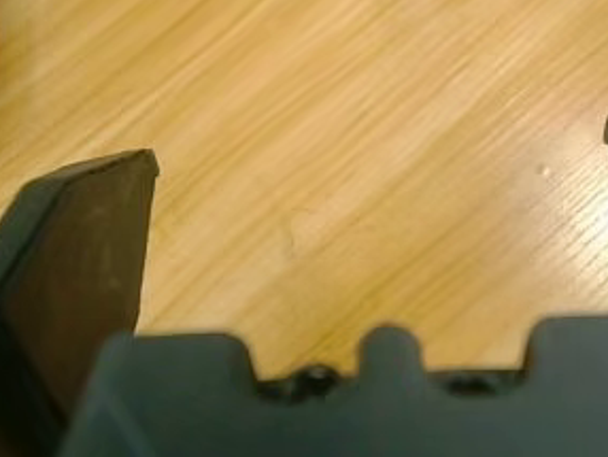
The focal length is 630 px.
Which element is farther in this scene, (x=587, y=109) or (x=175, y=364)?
(x=587, y=109)

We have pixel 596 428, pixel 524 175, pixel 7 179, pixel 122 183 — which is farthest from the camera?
pixel 7 179

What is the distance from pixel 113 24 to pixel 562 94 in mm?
188

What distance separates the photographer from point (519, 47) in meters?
0.25

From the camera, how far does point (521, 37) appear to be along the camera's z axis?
0.820 ft

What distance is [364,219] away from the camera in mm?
248

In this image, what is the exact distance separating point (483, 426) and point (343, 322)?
19.5 cm

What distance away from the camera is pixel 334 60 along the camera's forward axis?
25.8 cm

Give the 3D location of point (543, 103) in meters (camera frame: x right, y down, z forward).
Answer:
(0.097, -0.051, 0.246)

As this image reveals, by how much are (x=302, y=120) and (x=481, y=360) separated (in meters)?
0.12

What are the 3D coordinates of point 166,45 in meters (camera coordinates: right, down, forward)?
(-0.057, -0.076, 0.267)

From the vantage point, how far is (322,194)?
251 millimetres

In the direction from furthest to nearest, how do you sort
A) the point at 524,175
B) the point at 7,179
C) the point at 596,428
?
1. the point at 7,179
2. the point at 524,175
3. the point at 596,428

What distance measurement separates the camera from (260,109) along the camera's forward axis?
0.849 feet

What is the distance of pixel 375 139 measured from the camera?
0.826ft

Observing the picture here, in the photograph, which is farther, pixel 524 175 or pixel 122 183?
pixel 524 175

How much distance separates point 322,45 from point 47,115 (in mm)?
115

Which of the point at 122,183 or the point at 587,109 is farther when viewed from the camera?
the point at 587,109

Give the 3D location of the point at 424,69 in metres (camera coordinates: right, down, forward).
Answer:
(0.049, -0.066, 0.253)

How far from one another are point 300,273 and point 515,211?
88 millimetres

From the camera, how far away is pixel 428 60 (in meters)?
0.25

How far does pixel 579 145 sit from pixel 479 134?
0.04 m

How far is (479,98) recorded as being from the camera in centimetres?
24.9
